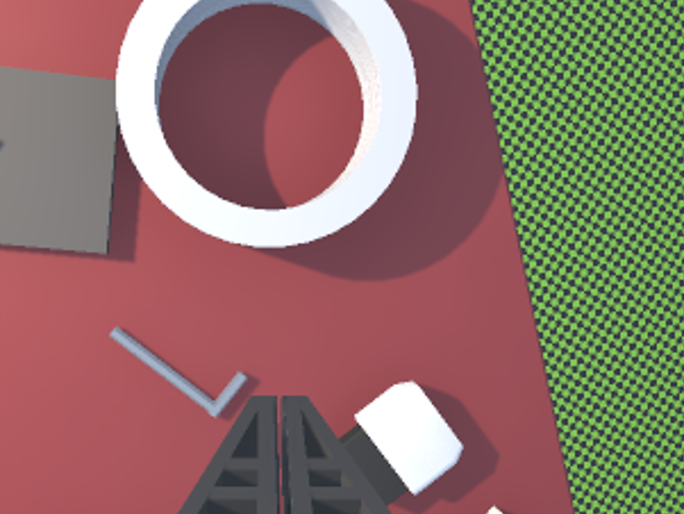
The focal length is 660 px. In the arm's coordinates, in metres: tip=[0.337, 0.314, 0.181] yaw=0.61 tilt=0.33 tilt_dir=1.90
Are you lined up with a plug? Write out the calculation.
Plug: pixel (401, 442)
Spot straight below the gripper: (242, 336)
Gap right in the image ≈ 0.059 m
Gap up in the image ≈ -0.038 m
Image right, in the arm's axes = (cos(yaw), sin(yaw)) = (cos(0.61), sin(0.61)) = (0.820, 0.573)
Image up, in the arm's axes = (-sin(yaw), cos(yaw)) = (-0.573, 0.820)
Move = gap right * image right + gap up * image up = 0.059 * (0.820, 0.573) + (-0.038) * (-0.573, 0.820) = (0.070, 0.003) m
New position = tip + move = (0.337, 0.314) + (0.070, 0.003) = (0.407, 0.317) m
Length of the move = sqrt(0.070^2 + 0.003^2) = 0.070 m
Lined up (within 0.02 m)? 0.070 >= 0.02, so no
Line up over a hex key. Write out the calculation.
Hex key: pixel (178, 378)
Spot straight below the gripper: (242, 336)
Gap right in the image ≈ -0.024 m
Gap up in the image ≈ -0.015 m
Image right, in the arm's axes = (cos(yaw), sin(yaw)) = (cos(0.61), sin(0.61)) = (0.820, 0.573)
Image up, in the arm's axes = (-sin(yaw), cos(yaw)) = (-0.573, 0.820)
Move = gap right * image right + gap up * image up = -0.024 * (0.820, 0.573) + (-0.015) * (-0.573, 0.820) = (-0.011, -0.026) m
New position = tip + move = (0.337, 0.314) + (-0.011, -0.026) = (0.326, 0.288) m
Length of the move = sqrt((-0.011)^2 + (-0.026)^2) = 0.028 m
Lined up to begin with (within 0.02 m)? 0.028 >= 0.02, so no
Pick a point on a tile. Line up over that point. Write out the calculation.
Tile: pixel (23, 158)
Spot straight below the gripper: (242, 336)
Gap right in the image ≈ -0.077 m
Gap up in the image ≈ 0.065 m
Image right, in the arm's axes = (cos(yaw), sin(yaw)) = (cos(0.61), sin(0.61)) = (0.820, 0.573)
Image up, in the arm's axes = (-sin(yaw), cos(yaw)) = (-0.573, 0.820)
Move = gap right * image right + gap up * image up = -0.077 * (0.820, 0.573) + 0.065 * (-0.573, 0.820) = (-0.100, 0.009) m
New position = tip + move = (0.337, 0.314) + (-0.100, 0.009) = (0.237, 0.323) m
Length of the move = sqrt((-0.100)^2 + 0.009^2) = 0.100 m
Lined up to begin with (within 0.02 m)? 0.100 >= 0.02, so no
